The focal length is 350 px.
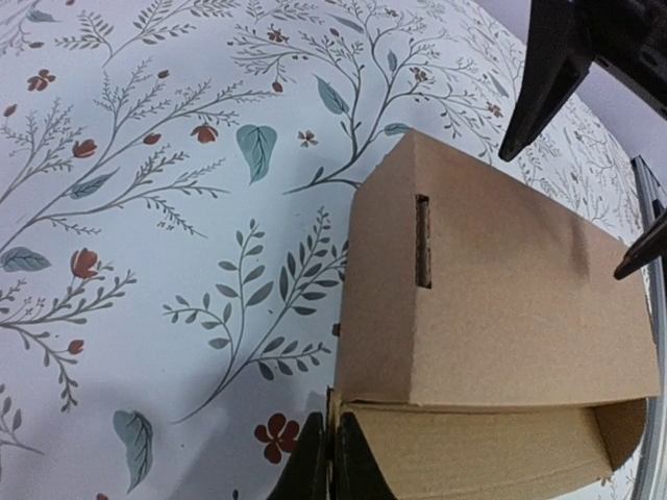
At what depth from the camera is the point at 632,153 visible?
450 mm

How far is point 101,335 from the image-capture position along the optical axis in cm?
10.2

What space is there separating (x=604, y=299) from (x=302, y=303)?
13.5 cm

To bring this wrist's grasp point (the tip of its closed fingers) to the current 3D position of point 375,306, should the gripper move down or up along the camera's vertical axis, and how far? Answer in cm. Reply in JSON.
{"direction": "up", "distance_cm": 3.3}

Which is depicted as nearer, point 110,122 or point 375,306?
point 375,306

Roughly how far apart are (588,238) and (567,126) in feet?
0.87

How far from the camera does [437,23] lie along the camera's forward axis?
0.30 m

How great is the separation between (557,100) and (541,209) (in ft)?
0.20

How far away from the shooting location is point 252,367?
118 millimetres

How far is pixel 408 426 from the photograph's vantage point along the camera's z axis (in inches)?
4.60

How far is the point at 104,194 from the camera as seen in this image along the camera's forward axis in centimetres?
12.1

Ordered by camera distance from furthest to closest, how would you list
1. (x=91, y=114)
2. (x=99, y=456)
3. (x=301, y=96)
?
1. (x=301, y=96)
2. (x=91, y=114)
3. (x=99, y=456)

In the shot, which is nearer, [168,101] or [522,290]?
[522,290]

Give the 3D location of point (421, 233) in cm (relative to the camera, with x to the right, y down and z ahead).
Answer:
(2.6, -0.3, 10.0)

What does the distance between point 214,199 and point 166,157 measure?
0.03m

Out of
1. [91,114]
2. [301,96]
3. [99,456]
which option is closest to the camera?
[99,456]

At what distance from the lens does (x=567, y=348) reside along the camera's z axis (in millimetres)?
105

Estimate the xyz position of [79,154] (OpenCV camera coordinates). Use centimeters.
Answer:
(-10.7, -3.8, 12.3)

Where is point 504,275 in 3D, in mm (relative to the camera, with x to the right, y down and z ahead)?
(56, 10, 106)

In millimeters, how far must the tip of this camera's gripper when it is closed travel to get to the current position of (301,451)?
23

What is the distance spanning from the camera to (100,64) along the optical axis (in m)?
0.14

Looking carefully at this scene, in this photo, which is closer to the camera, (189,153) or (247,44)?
(189,153)

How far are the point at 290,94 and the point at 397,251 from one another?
11.7 cm

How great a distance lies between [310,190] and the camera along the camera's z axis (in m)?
0.16

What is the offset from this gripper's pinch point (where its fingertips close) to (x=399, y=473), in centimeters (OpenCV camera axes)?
(2.4, 2.9, 1.5)

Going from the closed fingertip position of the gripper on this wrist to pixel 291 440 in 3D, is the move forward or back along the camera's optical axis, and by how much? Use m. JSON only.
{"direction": "forward", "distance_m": 0.019}

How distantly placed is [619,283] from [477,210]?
0.10 metres
